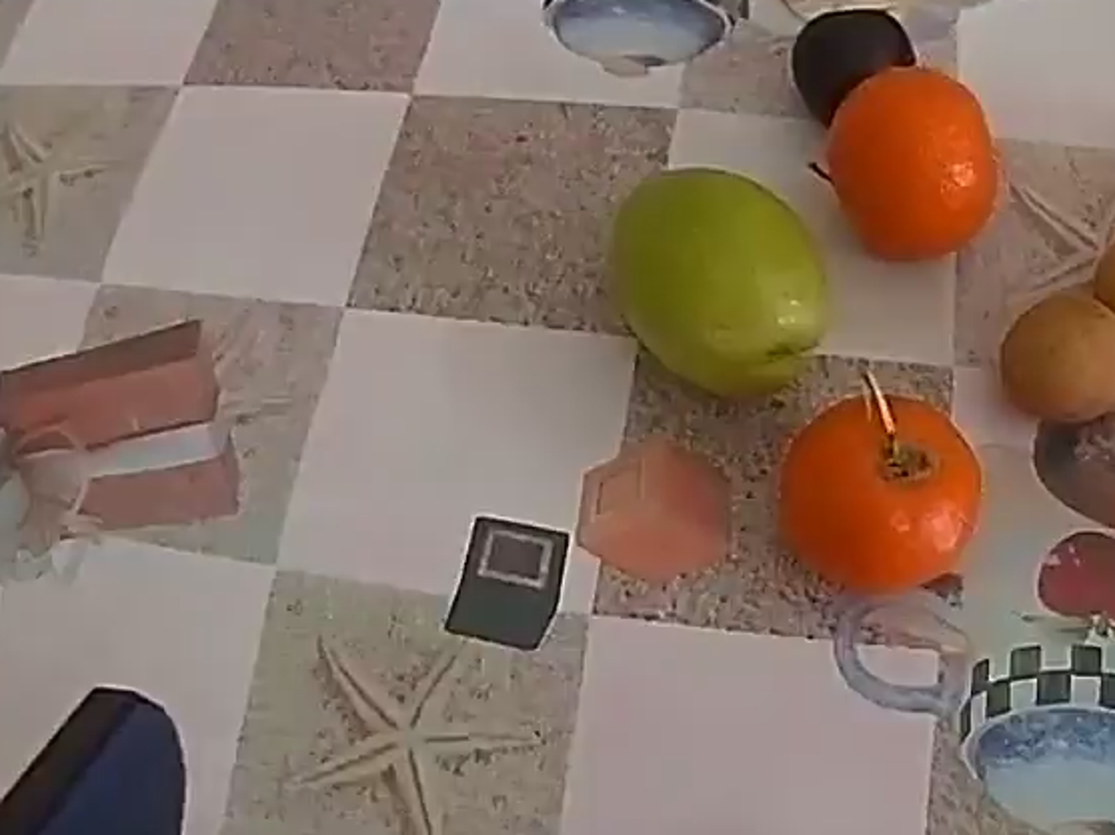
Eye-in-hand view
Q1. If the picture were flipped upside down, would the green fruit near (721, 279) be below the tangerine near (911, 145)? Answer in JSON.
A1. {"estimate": "no"}

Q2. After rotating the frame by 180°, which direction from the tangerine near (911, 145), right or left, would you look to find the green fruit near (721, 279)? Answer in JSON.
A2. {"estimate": "right"}

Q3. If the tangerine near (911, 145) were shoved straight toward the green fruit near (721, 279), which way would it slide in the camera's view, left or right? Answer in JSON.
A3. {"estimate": "left"}

